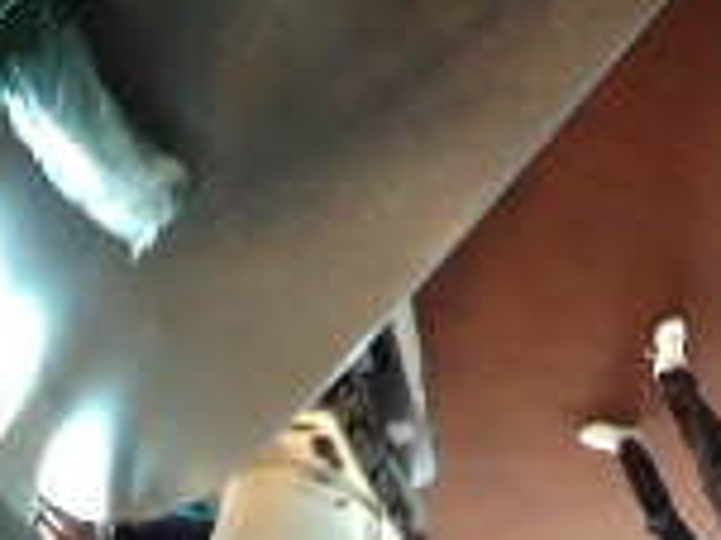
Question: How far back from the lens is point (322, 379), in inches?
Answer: 3.2 in, roughly.

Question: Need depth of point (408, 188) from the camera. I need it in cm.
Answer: 6.1 cm.

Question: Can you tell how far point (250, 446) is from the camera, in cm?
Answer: 9.8 cm from the camera.

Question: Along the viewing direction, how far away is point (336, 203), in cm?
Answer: I'd say 6.5 cm.

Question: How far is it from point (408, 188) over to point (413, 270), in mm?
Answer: roughly 15 mm

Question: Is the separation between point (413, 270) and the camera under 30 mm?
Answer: no

